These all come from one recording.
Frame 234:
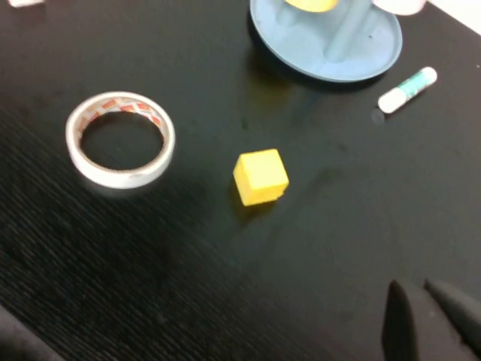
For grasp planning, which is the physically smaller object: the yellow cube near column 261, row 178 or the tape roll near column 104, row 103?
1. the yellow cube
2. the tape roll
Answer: 1.
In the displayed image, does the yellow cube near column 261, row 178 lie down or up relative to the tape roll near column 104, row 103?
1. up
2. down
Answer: 2.
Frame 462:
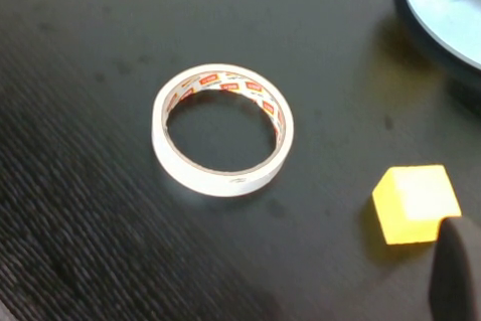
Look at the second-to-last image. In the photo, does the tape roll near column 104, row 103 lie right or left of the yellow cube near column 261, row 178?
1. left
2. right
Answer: 1.
